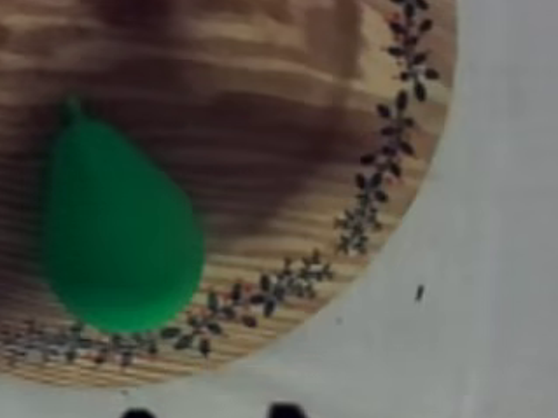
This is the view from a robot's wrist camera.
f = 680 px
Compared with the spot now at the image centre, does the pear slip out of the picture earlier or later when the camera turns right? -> earlier
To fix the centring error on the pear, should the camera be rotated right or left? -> left
